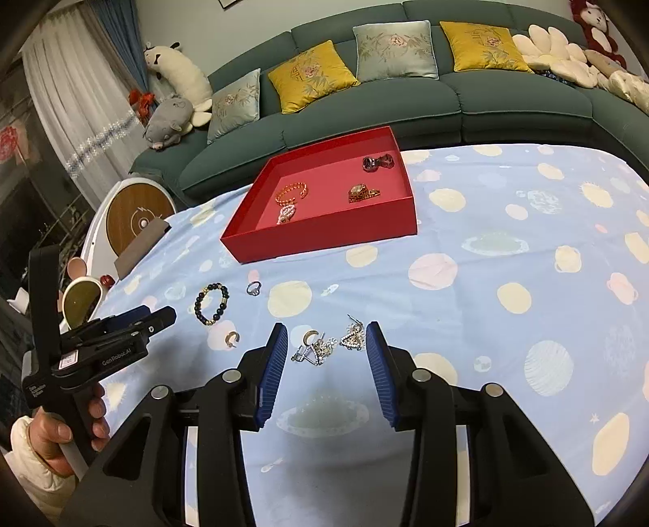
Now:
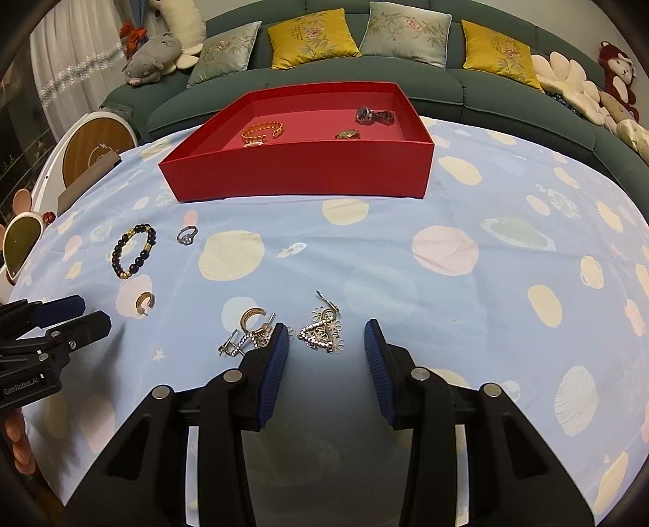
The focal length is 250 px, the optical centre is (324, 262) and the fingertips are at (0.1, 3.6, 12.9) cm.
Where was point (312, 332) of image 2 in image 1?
[347, 339]
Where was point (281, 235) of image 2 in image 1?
[321, 281]
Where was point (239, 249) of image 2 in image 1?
[294, 294]
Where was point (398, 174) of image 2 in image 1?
[394, 222]
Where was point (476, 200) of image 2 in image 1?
[460, 224]
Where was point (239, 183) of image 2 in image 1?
[284, 246]
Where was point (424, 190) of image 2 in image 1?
[416, 228]
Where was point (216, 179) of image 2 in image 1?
[267, 245]
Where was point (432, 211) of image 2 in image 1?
[423, 243]
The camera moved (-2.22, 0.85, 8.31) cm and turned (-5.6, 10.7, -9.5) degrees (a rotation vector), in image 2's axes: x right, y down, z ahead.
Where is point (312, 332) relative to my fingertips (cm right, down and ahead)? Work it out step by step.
In image 1: (347, 339)
Lens distortion: too large to triangulate
Estimated depth ≈ 12.9 cm
Right of the camera = (x − centre x) × depth / focal length = (312 − 324) × 12.9 / 250 = -0.6 cm
Down from the camera = (y − centre y) × depth / focal length = (332 − 262) × 12.9 / 250 = 3.6 cm
From the fingertips = (right, down, depth) − fingertips = (-0.6, 3.6, 12.9) − (0.1, 3.6, 12.9) = (-0.7, 0.0, 0.0) cm
Between the fingers? yes
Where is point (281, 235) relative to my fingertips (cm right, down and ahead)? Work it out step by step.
In image 1: (321, 281)
Lens distortion: small
Without the rotation = (321, 281) rotated by (5.6, -10.7, 9.5) degrees = (273, 252)
Parallax in y = 252 − 235 = 17 px
Pixels from centre = 252 − 262 = -10 px
Depth = (focal length × move down − pixels from centre × move ahead) / parallax = (250 × 0.85 − (-10) × 8.31) / 17 = (212.5 − (-83.1)) / 17 = 295.6 / 17 = 17.4 cm
Right of the camera ≈ -3.1 cm
Down from the camera ≈ -2.0 cm
From the fingertips = (right, down, depth) − fingertips = (-3.1, -2.0, 17.4) − (0.1, 3.6, 12.9) = (-3.2, -5.6, 4.5) cm
Between the fingers? no
